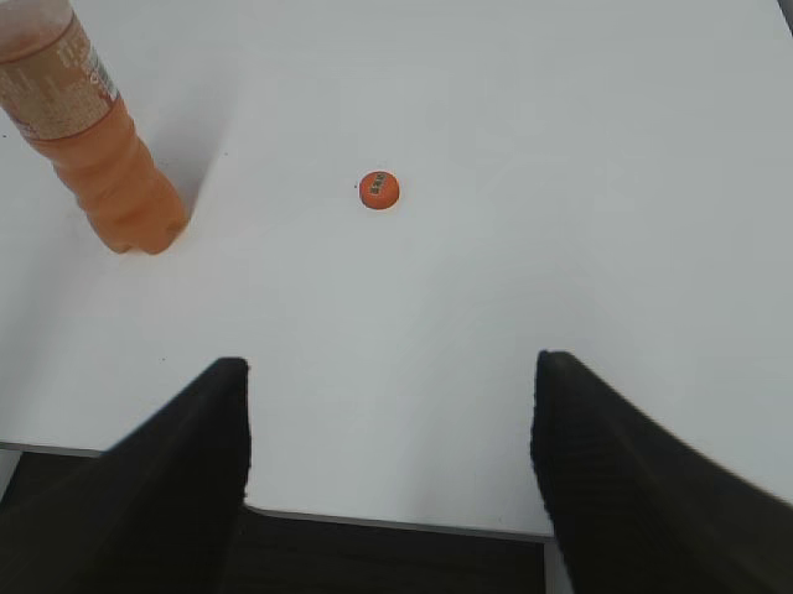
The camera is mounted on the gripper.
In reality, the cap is 3.0 centimeters wide.
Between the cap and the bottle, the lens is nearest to the bottle.
